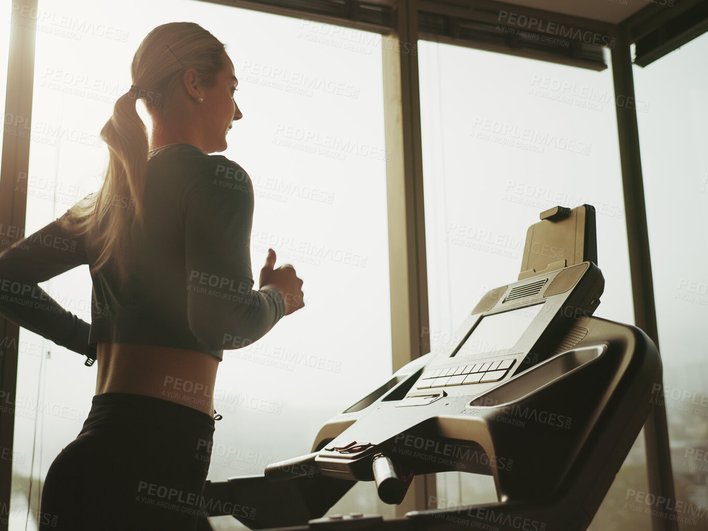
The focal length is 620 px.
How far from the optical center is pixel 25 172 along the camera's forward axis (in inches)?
77.9

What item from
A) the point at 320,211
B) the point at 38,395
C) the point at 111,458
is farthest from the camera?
the point at 320,211

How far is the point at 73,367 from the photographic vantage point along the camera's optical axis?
1989mm

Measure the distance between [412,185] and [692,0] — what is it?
4.90 ft

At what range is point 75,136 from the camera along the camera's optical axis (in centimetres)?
209

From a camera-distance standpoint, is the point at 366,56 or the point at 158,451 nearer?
the point at 158,451

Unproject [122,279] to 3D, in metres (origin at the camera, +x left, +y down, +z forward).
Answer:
(0.35, 0.02, 0.92)

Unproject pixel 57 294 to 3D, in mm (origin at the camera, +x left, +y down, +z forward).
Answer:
(996, 99, 2001)

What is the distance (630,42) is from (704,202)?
0.92 meters

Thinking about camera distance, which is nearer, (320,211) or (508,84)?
(320,211)

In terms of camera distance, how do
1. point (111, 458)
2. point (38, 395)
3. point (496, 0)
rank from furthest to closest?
point (496, 0), point (38, 395), point (111, 458)

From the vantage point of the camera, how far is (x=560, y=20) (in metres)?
3.03

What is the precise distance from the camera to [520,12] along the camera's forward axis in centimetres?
296

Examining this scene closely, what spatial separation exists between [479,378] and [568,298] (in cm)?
20

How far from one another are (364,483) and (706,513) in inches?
55.0

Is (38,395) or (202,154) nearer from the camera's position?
(202,154)

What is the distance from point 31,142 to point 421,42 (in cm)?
170

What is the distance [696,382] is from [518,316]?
74.9 inches

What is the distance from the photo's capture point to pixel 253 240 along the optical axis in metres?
2.28

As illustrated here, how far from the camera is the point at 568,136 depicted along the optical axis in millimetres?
2955

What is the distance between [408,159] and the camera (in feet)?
8.62

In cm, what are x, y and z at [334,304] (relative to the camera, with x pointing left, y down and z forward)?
(8, 15, 242)

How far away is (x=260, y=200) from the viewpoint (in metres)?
2.33
